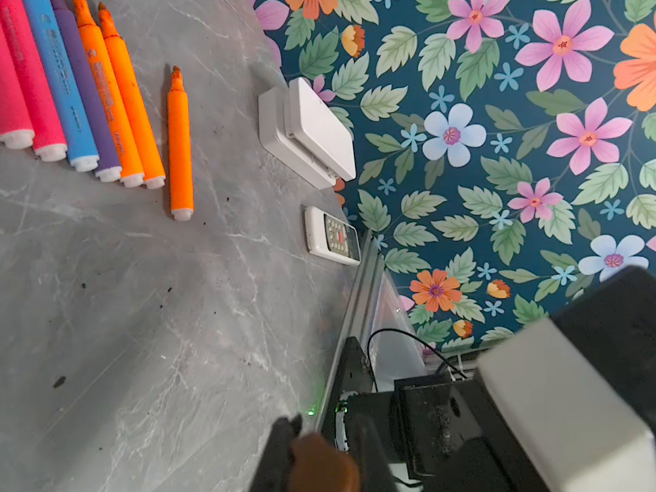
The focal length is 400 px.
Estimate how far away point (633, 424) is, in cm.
7.6
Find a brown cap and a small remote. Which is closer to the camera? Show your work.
Brown cap: pixel (324, 483), depth ≈ 7.0 cm
Small remote: pixel (332, 238), depth ≈ 50.5 cm
Compare the depths: 7.0 < 50.5
Closer to the camera: brown cap
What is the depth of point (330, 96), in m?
0.604
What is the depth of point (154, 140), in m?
0.279
